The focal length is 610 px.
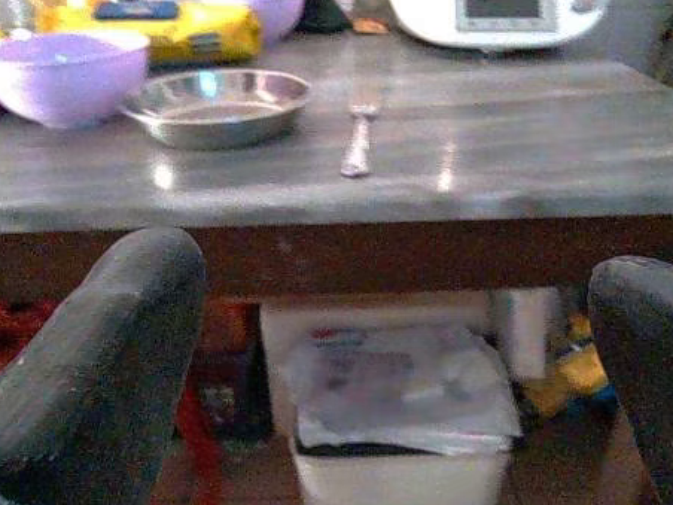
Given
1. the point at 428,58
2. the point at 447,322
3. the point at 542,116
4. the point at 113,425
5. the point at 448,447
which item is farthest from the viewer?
the point at 447,322

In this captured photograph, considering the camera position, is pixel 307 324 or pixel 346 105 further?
pixel 307 324

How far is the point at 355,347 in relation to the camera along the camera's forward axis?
0.97 metres

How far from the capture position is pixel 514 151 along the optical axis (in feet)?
1.50

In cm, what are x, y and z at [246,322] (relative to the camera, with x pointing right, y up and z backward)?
(-15.8, -12.3, -107.1)

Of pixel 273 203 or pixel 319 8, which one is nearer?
pixel 273 203

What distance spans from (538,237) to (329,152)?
0.546 feet

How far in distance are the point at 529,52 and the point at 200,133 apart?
0.48 metres

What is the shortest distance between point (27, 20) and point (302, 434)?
2.422ft

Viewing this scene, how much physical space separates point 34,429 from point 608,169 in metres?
0.43

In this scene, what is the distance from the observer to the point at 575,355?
902mm

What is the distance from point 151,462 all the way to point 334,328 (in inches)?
36.77

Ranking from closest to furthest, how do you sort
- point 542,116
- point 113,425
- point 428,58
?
point 113,425 < point 542,116 < point 428,58

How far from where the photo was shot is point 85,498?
0.06 meters

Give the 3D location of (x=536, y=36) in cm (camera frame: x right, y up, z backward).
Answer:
(24.0, 25.9, -70.5)

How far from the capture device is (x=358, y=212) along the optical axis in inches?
15.46

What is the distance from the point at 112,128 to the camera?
520 millimetres

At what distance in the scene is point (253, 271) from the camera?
0.43 m

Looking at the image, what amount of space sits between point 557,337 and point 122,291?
3.099 ft

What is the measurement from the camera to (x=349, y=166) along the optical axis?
1.423ft

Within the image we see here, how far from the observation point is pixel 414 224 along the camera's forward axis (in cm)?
40.2

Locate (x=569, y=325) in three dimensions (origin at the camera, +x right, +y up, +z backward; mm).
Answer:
(362, -114, -930)

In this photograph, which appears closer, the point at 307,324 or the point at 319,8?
the point at 319,8
